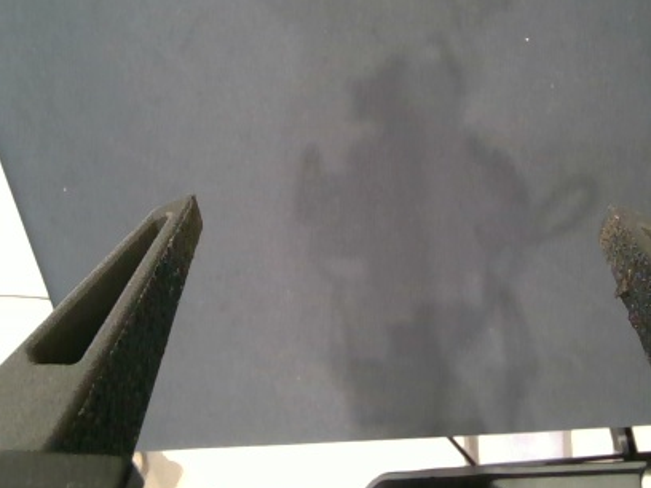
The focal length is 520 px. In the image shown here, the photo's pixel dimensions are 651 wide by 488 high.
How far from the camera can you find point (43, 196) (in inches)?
13.32

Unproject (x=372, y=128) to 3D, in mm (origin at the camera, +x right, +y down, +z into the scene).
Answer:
(27, -66, 294)

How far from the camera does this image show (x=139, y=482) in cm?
6.6

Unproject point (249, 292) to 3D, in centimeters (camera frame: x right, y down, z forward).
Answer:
(-4.9, 3.2, 34.2)

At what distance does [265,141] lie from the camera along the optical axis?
1.003 ft

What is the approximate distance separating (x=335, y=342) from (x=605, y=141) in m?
0.204

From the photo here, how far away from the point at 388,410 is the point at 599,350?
0.144 metres

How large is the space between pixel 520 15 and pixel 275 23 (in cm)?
13.1

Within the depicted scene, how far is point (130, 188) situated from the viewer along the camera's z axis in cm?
32.8

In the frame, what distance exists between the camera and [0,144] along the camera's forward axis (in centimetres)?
33.1

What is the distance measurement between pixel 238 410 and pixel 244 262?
11.5cm

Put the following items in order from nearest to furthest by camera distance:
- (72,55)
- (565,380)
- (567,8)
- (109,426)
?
(109,426)
(567,8)
(72,55)
(565,380)

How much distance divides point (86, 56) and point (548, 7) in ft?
0.845

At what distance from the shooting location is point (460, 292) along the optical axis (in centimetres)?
32.0

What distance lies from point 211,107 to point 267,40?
0.051m

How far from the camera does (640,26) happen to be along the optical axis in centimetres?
25.5

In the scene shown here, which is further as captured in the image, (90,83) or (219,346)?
(219,346)

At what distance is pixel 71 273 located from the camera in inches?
13.97

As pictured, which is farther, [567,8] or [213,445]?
[213,445]

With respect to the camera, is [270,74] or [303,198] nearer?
[270,74]

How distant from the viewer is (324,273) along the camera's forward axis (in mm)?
330

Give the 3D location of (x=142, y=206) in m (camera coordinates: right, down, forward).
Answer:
(-0.114, -0.024, 0.330)

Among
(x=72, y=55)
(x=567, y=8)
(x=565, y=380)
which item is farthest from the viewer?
(x=565, y=380)
